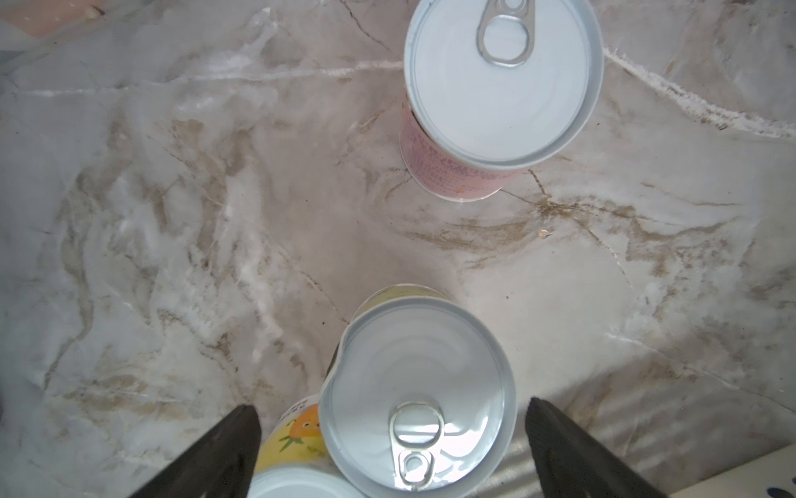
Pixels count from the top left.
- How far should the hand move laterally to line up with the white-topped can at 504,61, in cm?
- right by 4.1cm
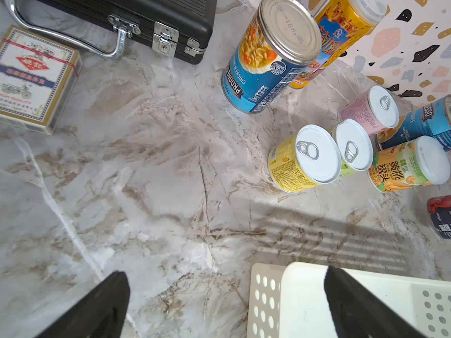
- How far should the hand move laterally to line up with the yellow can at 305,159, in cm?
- right by 9.6cm
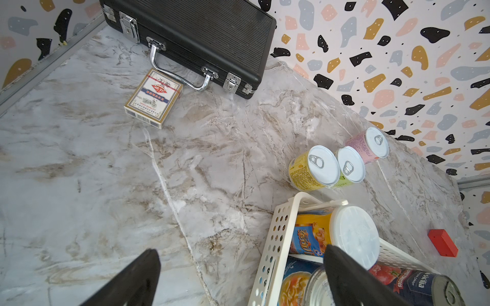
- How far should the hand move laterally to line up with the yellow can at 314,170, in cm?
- right by 13.0cm
